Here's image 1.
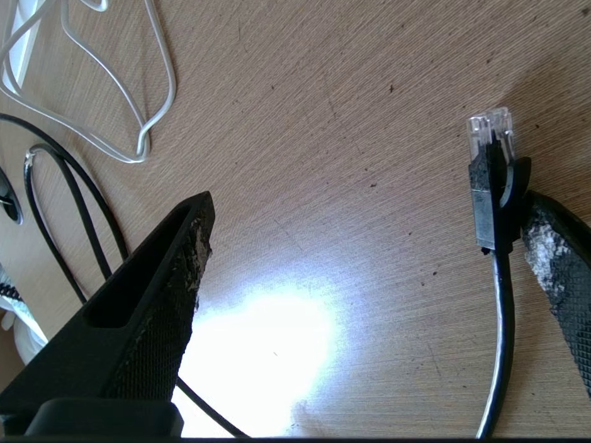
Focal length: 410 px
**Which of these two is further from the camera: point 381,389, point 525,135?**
Of point 381,389 and point 525,135, the camera is farther from point 381,389.

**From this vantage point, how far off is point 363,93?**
Point 363,93 is at a depth of 146mm.

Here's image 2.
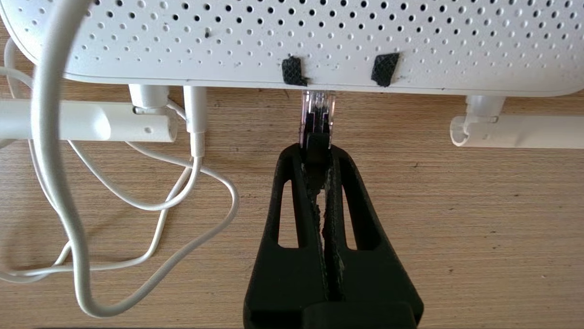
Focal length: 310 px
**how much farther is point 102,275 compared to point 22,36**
The difference in camera distance, point 102,275 minus point 22,36, is 90mm.

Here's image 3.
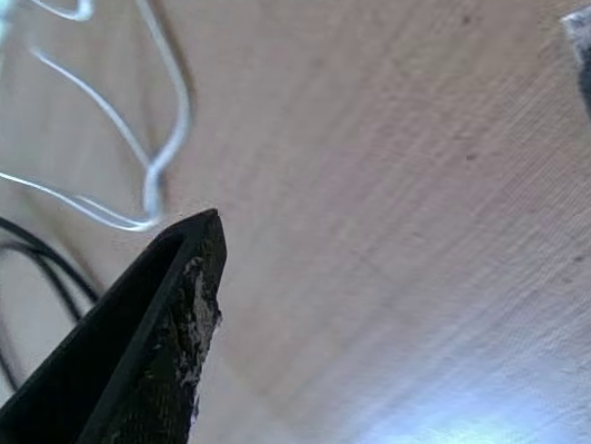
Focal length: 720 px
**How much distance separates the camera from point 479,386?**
In camera coordinates, point 479,386 has a depth of 242mm.

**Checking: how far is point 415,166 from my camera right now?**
The distance from the camera to point 415,166 is 233mm.

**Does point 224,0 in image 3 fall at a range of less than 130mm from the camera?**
no

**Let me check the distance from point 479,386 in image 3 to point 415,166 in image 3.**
As the crow flies, point 479,386 in image 3 to point 415,166 in image 3 is 80mm.

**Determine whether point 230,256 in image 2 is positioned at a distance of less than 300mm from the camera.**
yes

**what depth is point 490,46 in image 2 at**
The distance between the camera and point 490,46 in image 2 comes out to 112mm.

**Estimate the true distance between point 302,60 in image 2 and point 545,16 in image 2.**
A string stretched from point 302,60 in image 2 to point 545,16 in image 2 would measure 87mm.

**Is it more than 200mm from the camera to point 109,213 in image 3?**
yes

